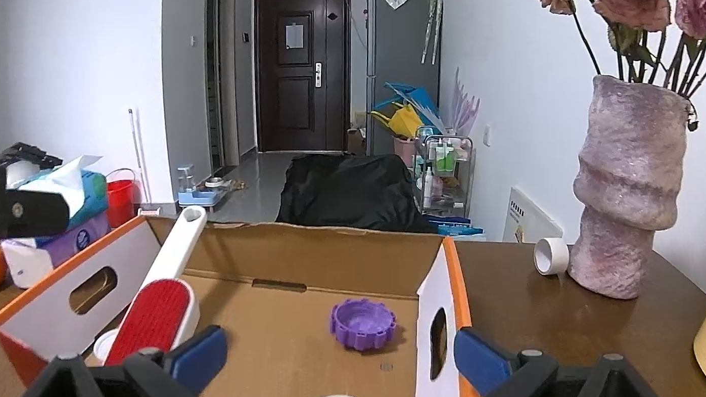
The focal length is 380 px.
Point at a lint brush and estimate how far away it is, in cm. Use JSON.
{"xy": [154, 322], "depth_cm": 24.9}
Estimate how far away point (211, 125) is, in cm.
337.8
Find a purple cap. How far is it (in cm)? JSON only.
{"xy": [364, 324], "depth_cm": 29.9}
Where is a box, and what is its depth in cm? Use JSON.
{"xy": [315, 251], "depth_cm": 36.4}
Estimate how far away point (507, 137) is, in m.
1.391
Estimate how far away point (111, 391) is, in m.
0.076
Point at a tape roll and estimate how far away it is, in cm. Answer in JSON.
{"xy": [551, 256], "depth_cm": 39.0}
